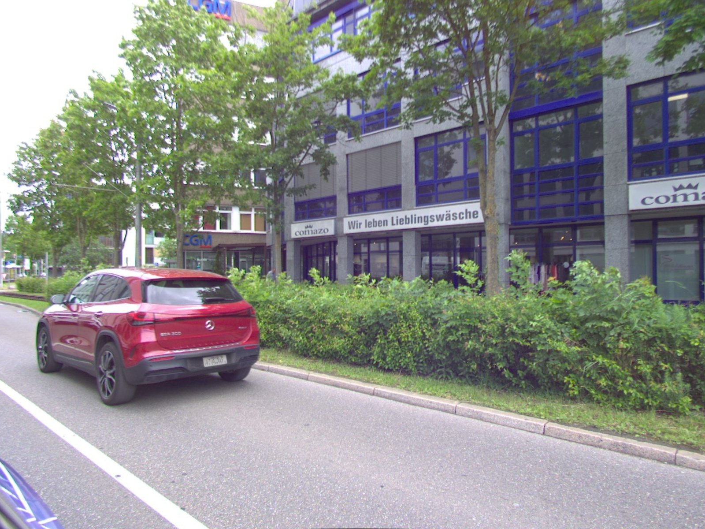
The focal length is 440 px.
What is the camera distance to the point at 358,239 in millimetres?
23019

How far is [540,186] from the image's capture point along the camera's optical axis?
591 inches

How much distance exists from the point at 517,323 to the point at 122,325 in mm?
4352

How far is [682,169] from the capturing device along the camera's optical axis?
39.0ft

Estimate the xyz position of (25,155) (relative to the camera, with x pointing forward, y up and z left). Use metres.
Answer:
(36.03, 8.54, 26.45)

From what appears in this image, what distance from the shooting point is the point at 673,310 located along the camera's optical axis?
4.59 m

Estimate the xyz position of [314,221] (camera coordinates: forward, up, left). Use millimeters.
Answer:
(21606, 2049, 1855)

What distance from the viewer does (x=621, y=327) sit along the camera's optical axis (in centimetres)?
443

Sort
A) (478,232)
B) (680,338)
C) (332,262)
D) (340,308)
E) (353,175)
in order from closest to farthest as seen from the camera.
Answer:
(680,338) < (340,308) < (478,232) < (353,175) < (332,262)

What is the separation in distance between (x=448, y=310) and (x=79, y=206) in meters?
32.8

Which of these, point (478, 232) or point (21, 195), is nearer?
point (478, 232)

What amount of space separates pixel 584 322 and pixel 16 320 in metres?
18.5

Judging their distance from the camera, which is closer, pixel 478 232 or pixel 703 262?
pixel 703 262

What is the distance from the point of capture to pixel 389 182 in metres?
18.7

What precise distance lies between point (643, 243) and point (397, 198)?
9029 mm

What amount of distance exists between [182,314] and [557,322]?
3853mm

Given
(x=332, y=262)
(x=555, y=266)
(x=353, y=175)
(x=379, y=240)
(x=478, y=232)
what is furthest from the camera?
(x=332, y=262)

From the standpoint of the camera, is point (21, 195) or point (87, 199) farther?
point (21, 195)

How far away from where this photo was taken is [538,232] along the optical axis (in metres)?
17.4

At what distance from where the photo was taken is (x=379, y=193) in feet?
62.8

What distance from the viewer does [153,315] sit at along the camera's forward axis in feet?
14.6

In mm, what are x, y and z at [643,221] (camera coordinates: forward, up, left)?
(15049, 1434, -10108)

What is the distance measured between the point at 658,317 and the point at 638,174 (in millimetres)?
10026
